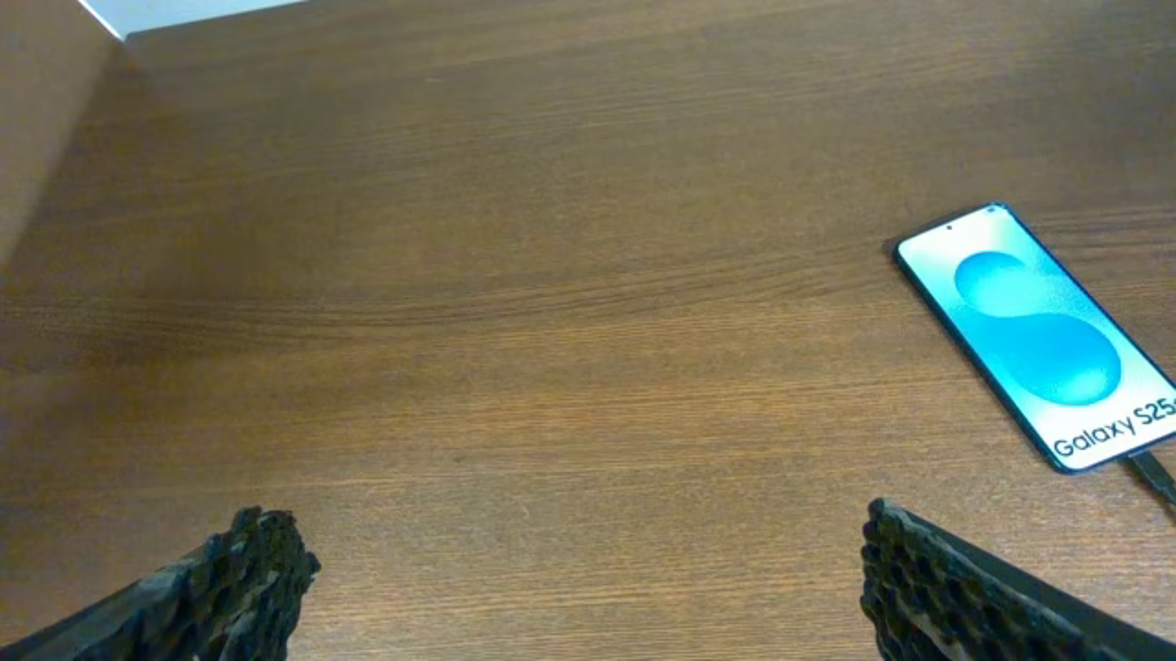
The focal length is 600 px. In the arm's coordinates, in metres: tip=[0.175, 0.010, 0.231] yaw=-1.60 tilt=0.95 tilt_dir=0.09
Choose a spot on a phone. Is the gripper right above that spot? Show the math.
Phone: pixel (1079, 384)
Where the gripper would land: (664, 615)
Error right in the picture ≈ 0.229 m
Error up in the picture ≈ 0.111 m
Picture right, in the arm's axes = (cos(yaw), sin(yaw)) = (cos(-1.60), sin(-1.60)) = (-0.029, -1.000)
Picture up, in the arm's axes = (-sin(yaw), cos(yaw)) = (1.000, -0.029)
Move = error right · picture right + error up · picture up = 0.229 · (-0.029, -1.000) + 0.111 · (1.000, -0.029) = (0.104, -0.232) m
New position = tip + move = (0.175, 0.010) + (0.104, -0.232) = (0.279, -0.222) m
Distance to move = √(0.104² + (-0.232)²) = 0.254 m
Lined up (within 0.02 m)? 0.254 ≥ 0.02, so no
